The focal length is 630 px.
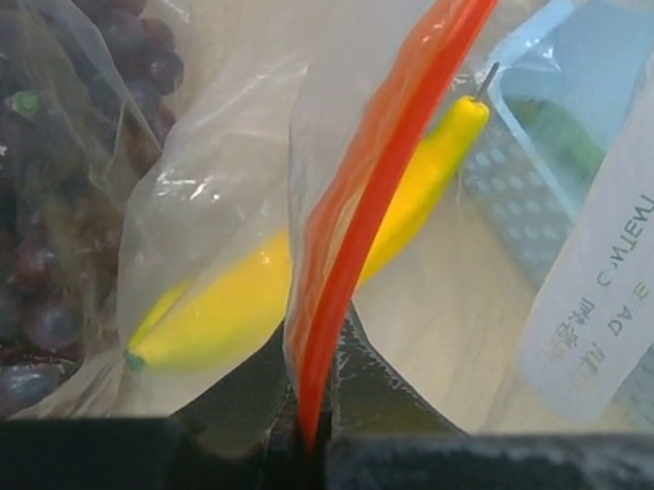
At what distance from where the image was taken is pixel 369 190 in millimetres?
92

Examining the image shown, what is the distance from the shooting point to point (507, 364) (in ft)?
1.152

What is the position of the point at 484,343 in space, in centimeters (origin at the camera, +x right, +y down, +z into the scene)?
(8.6, 5.3, 34.7)

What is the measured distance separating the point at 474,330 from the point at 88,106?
0.755ft

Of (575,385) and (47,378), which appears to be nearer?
(575,385)

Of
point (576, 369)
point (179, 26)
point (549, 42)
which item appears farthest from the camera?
point (179, 26)

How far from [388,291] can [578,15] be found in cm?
16.4

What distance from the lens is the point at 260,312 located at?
0.240 meters

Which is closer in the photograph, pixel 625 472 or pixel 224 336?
pixel 625 472

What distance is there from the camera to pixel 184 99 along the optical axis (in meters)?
0.300

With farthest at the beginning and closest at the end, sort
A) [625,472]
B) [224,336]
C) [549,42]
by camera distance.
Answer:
1. [549,42]
2. [224,336]
3. [625,472]

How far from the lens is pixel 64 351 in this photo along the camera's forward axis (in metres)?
0.201

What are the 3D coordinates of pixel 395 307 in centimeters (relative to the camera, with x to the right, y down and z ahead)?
(3.6, 3.2, 33.1)

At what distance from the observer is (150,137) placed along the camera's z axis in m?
0.247

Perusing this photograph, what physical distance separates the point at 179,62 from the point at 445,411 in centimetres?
22.0

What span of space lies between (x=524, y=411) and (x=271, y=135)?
20.6 cm

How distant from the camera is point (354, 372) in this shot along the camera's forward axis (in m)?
0.099

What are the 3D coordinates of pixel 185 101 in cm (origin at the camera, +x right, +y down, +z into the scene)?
(-6.7, -6.9, 30.1)

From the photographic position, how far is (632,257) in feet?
0.489

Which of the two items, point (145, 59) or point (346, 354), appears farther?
point (145, 59)

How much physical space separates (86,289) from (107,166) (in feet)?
0.140

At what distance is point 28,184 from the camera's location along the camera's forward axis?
7.42 inches

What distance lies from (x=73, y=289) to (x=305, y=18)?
0.621 ft
